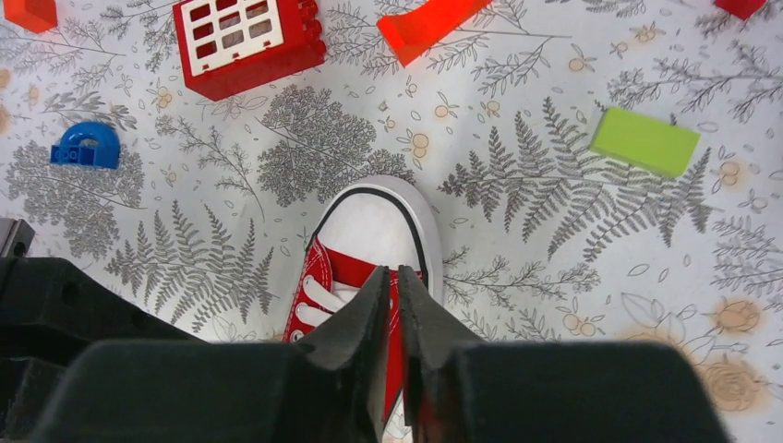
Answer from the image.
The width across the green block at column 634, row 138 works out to 0.028 m.
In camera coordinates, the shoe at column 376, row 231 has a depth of 0.229 m.
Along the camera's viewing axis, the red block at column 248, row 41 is 0.269 m out.
